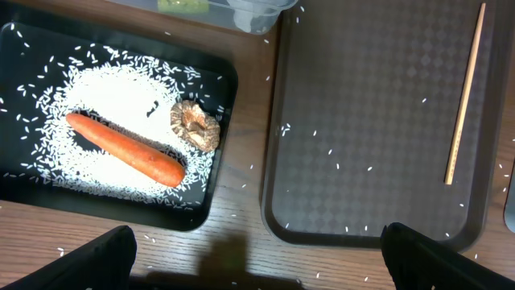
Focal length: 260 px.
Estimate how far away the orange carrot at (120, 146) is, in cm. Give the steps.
Actual size ≈ 14.0 cm
Opposite edges: (66, 117), (182, 179)
Size in pixels = sqrt((182 - 66)^2 + (179 - 117)^2) = 132 px
Depth = focal length * actual size / size in pixels = 260 * 14.0 / 132 = 27.6 cm
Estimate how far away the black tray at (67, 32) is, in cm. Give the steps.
Actual size ≈ 19.9 cm
Opposite edges: (81, 212), (121, 32)
Size in pixels = sqrt((121 - 81)^2 + (212 - 32)^2) = 184 px
Depth = focal length * actual size / size in pixels = 260 * 19.9 / 184 = 28.1 cm
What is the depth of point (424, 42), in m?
0.331
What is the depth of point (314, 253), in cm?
33.1
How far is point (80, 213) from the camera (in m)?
0.271
